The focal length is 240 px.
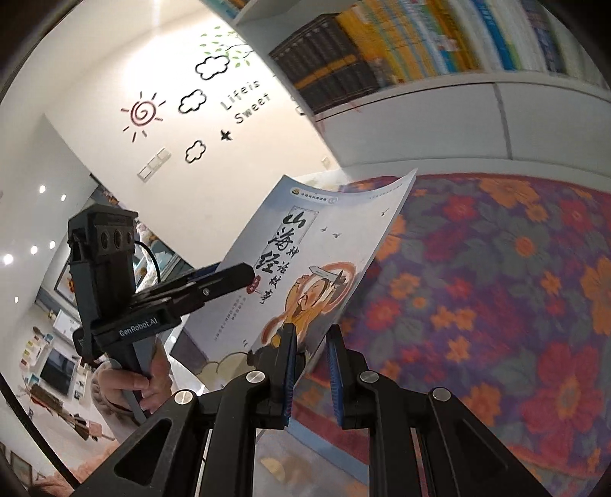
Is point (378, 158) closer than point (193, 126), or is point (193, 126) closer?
point (378, 158)

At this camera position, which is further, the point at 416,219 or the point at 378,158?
the point at 378,158

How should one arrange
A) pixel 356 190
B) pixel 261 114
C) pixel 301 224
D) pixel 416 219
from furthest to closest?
pixel 261 114 → pixel 356 190 → pixel 416 219 → pixel 301 224

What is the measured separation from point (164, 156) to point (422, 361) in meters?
1.714

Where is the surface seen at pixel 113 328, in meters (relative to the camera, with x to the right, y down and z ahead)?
(-0.134, 0.039, 0.118)

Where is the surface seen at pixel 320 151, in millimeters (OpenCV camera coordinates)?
(127, -1133, 2019)

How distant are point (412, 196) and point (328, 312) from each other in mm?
376

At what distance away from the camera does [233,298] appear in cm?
20.9

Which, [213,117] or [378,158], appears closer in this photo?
[378,158]

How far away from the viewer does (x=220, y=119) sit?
1.393 m

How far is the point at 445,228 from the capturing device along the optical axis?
32.0cm

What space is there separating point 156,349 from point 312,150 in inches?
84.19

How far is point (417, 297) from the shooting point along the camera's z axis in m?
0.288

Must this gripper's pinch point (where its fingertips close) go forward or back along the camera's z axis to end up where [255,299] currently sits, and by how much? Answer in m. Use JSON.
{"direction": "forward", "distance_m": 0.072}

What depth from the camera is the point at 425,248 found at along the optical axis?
324 millimetres

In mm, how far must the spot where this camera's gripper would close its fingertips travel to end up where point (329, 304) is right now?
21

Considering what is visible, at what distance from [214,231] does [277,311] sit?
5.121 ft

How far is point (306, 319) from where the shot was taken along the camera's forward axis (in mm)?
137

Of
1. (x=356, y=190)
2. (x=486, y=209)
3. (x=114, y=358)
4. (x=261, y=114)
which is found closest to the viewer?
(x=114, y=358)

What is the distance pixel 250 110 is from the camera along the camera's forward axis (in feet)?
4.951

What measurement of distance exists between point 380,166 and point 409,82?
0.248 m

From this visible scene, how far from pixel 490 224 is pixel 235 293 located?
1.178 feet

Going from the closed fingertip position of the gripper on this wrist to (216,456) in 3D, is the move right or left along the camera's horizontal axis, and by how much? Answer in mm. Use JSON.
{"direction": "left", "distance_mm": 24}

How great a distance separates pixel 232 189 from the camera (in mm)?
1580

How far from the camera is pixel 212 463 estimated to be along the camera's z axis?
1.57 inches

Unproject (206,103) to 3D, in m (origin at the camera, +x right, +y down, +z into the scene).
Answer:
(-0.740, -1.233, 1.289)

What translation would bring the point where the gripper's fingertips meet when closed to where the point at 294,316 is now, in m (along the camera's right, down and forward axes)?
(-0.009, -0.008, 0.019)
